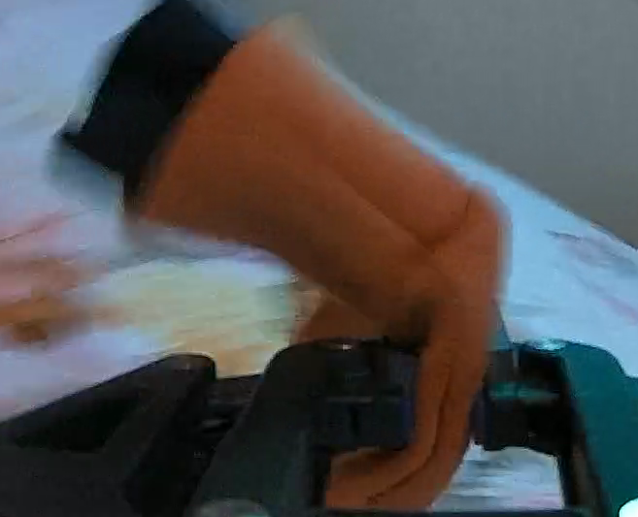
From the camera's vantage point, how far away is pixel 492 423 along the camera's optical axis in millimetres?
105

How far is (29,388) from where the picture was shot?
28.9 cm

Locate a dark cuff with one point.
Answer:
(156,84)

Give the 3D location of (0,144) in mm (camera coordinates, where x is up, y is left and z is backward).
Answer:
(65, 207, -429)

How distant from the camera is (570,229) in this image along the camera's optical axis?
0.86 metres

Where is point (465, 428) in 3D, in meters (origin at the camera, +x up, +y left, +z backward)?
(-0.027, -0.022, -0.110)

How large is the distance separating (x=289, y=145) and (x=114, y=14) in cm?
72.3

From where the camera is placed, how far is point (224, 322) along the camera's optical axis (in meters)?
0.40

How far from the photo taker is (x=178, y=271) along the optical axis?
1.368 ft

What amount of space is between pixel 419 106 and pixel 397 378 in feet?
5.21

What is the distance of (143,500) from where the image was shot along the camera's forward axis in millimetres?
74

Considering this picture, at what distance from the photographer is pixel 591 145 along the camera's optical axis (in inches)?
61.67

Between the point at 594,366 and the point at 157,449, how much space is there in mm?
60

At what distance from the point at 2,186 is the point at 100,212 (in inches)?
2.50

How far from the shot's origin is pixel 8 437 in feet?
0.26
